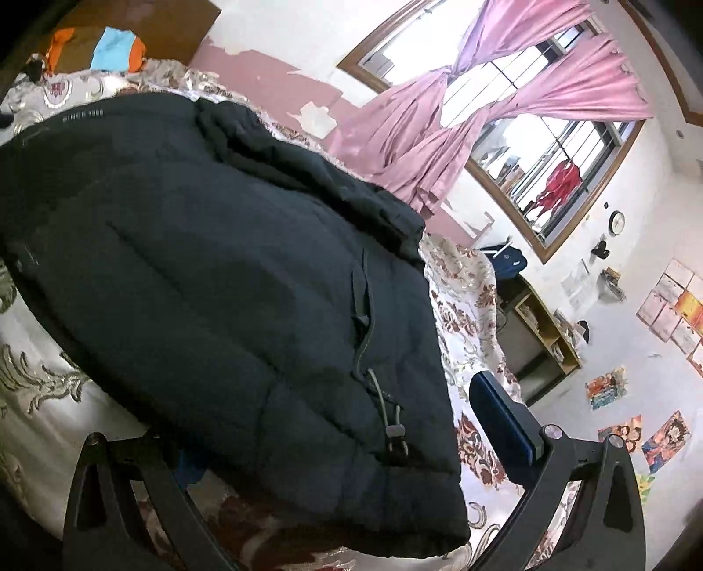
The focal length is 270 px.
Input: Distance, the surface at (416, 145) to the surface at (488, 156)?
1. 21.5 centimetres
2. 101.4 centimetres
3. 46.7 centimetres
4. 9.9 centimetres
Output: 3
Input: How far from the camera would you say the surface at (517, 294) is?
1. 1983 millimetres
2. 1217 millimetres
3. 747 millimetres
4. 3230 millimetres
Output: 2
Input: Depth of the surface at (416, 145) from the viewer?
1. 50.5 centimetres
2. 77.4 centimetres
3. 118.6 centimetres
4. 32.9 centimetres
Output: 3
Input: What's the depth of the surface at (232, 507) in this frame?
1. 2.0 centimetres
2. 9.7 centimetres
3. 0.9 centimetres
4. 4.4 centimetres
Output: 2
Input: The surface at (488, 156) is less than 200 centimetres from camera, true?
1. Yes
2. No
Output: 1
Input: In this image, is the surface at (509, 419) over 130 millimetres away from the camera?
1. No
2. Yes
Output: 1
